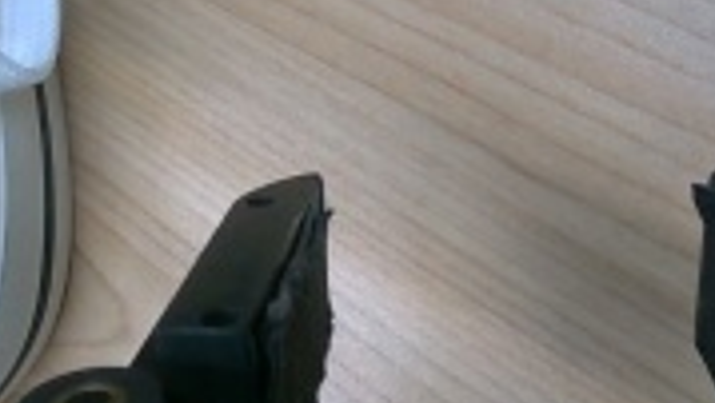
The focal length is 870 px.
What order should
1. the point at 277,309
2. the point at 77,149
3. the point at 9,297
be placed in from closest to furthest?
the point at 277,309, the point at 9,297, the point at 77,149

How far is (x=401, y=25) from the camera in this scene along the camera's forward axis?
0.138 meters

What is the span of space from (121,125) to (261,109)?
24 mm

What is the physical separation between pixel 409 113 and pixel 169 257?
1.81 inches

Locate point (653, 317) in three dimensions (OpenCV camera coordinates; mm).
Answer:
(46, 18, 133)

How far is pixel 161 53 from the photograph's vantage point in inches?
5.75

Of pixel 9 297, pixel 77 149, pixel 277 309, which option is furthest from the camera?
pixel 77 149

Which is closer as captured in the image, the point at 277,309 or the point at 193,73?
the point at 277,309

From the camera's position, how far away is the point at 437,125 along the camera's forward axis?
138mm

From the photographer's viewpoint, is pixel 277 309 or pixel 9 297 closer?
pixel 277 309

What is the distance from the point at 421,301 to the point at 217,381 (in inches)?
2.81

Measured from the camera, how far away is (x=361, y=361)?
0.464ft

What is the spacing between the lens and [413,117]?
0.139 m

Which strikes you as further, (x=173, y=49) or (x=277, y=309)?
(x=173, y=49)

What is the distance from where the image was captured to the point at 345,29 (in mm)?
140

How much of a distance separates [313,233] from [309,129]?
0.169 ft

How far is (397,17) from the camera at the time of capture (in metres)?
0.138

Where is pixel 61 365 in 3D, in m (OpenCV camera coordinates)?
(-0.049, 0.027, 0.151)

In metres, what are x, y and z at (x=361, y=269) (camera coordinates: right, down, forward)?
(0.001, 0.011, 0.141)

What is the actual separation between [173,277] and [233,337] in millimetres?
79

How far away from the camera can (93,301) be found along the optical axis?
0.490ft

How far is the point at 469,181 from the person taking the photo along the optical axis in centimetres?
13.7
